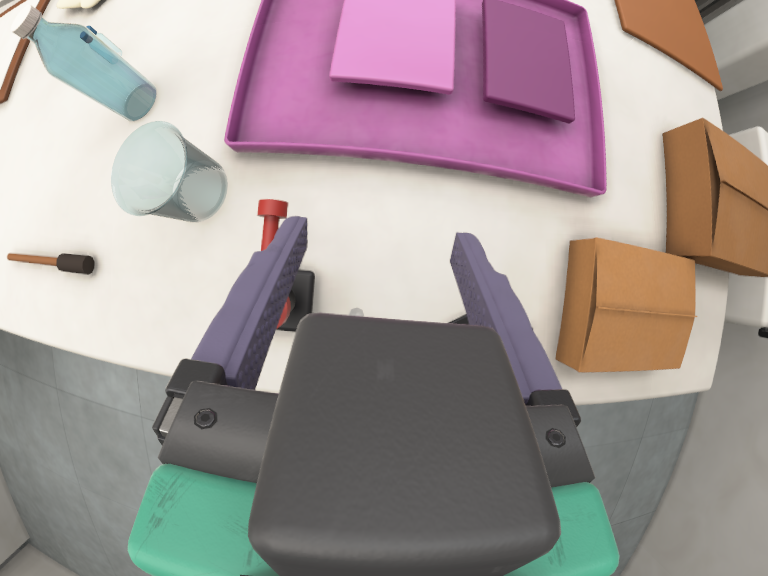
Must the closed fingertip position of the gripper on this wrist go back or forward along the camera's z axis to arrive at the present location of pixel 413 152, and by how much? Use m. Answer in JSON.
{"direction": "forward", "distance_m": 0.239}

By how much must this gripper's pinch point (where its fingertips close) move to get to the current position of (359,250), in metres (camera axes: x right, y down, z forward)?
(-0.028, -0.021, 0.249)

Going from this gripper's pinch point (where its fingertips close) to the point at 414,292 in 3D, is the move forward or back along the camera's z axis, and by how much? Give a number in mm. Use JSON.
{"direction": "forward", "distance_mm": 257}

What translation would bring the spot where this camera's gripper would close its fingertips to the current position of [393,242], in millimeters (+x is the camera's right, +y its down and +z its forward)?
(13, -31, 251)

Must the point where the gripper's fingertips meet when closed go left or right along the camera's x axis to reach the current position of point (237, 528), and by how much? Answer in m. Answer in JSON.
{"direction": "left", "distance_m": 0.020}

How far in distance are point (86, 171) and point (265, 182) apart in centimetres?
32.0

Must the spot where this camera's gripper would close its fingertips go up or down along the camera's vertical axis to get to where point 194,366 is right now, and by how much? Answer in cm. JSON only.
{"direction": "down", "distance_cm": 4.2}

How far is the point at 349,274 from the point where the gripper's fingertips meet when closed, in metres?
0.254

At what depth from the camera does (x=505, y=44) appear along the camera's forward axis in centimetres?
36.0

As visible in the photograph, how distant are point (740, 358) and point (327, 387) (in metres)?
2.158

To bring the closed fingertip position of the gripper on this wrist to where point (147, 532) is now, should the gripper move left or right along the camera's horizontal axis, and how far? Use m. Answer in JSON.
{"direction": "left", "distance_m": 0.034}

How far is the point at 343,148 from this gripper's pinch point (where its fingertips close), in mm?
250

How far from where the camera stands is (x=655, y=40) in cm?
40.3

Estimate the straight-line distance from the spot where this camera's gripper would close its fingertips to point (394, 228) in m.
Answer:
0.255

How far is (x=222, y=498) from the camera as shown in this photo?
4.3 cm

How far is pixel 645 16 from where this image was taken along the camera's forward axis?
1.306 ft

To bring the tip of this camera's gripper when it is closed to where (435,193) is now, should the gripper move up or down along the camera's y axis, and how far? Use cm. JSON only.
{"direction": "up", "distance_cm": 9.3}

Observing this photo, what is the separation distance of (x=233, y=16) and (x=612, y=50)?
62.7 cm

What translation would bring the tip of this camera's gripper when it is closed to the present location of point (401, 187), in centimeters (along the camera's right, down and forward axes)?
(2.3, -9.9, 24.6)

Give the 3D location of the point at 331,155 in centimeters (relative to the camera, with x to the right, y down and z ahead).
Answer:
(-6.4, -16.1, 39.9)
